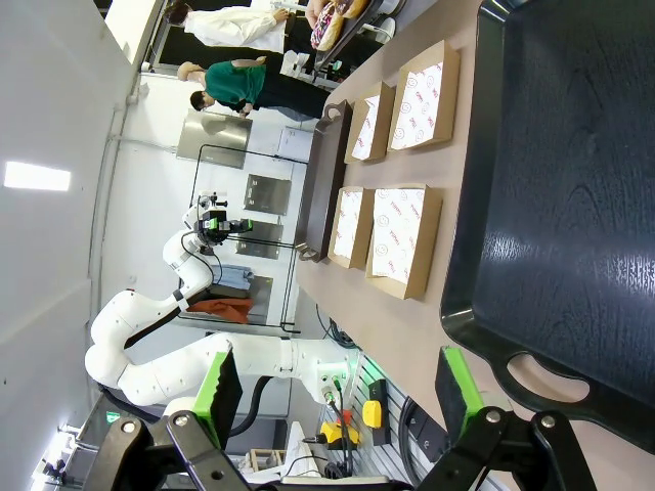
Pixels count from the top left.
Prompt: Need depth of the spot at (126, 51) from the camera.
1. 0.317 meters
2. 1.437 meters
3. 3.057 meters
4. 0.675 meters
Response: 3.

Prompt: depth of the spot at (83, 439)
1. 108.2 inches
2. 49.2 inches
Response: 1.

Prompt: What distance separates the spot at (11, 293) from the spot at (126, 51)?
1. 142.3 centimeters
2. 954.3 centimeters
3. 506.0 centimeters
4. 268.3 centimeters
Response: 4.

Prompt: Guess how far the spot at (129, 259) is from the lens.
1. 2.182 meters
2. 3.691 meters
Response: 2.

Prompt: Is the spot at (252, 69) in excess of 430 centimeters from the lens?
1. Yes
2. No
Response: 2.

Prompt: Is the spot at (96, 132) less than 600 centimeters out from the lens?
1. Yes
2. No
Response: 1.

